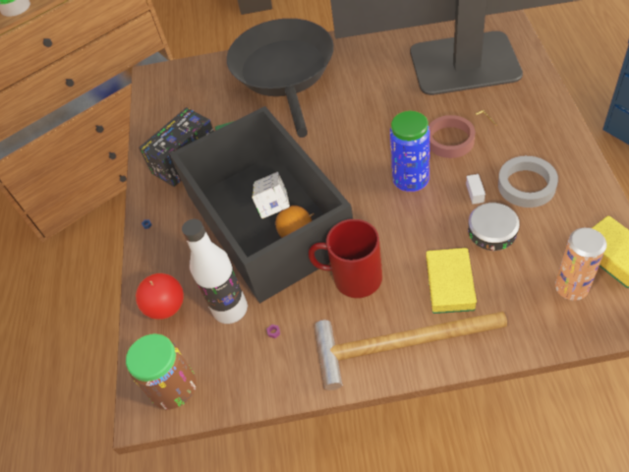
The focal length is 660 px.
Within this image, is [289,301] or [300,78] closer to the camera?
[289,301]

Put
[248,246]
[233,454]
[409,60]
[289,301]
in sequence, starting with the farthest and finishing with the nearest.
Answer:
[233,454]
[409,60]
[248,246]
[289,301]

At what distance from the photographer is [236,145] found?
126.4 centimetres

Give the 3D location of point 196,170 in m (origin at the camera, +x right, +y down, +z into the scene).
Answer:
(-0.223, -0.123, 1.254)

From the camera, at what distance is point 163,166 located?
4.178 ft

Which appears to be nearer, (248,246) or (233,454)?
(248,246)

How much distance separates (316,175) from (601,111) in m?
1.83

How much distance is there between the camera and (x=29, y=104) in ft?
7.02

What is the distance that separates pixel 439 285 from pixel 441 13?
1.913 ft

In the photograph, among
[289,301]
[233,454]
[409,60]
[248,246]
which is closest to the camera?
[289,301]

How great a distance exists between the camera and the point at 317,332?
1060mm

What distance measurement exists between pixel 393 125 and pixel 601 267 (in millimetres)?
424

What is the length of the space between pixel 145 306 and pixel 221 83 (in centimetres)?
61.1

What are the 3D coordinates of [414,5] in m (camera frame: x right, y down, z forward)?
(0.197, -0.455, 1.294)

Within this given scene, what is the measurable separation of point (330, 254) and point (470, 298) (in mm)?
236

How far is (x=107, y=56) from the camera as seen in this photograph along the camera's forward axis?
221.5cm

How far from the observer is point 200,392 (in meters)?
1.05

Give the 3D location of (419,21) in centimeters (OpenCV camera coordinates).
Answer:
(21.2, -43.4, 132.5)

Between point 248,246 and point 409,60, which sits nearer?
point 248,246

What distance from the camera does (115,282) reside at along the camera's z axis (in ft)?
7.73

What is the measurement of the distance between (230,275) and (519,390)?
1.22 metres

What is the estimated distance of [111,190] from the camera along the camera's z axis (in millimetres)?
2560

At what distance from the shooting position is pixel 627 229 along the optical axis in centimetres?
108.2
